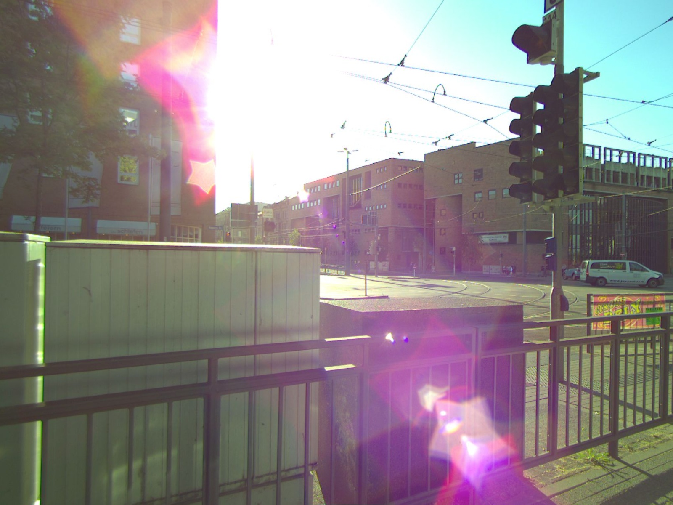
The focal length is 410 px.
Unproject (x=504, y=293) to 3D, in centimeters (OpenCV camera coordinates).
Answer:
(788, 184, 1917)

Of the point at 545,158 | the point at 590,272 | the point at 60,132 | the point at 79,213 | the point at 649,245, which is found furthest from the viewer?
the point at 649,245

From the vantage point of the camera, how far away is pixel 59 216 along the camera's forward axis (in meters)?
24.0

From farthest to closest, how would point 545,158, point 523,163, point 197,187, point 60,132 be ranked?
point 197,187, point 60,132, point 523,163, point 545,158

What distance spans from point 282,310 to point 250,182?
2194cm

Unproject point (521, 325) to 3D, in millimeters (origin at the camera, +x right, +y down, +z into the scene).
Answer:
(4538, 1718, 9976)

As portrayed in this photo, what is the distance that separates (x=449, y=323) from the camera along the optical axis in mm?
10207

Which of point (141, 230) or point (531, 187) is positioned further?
point (141, 230)

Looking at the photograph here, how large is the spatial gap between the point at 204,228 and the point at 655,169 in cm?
7957

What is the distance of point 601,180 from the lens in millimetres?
67984

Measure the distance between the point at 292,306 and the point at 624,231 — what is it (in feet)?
197

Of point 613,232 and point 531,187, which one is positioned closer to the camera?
point 531,187

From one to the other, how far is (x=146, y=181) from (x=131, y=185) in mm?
4756

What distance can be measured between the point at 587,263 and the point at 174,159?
2823 cm

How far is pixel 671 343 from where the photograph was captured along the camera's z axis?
7216 mm

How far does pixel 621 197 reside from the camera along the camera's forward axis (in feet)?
210

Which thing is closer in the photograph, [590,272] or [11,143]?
[11,143]

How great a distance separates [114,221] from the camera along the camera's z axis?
25.2 meters

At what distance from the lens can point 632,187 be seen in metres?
69.0

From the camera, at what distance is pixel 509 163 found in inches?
206

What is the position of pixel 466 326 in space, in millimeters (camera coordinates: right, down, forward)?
(3043, 1668, 9549)

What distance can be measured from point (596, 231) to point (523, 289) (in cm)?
5222

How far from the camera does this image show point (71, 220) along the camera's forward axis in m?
24.1
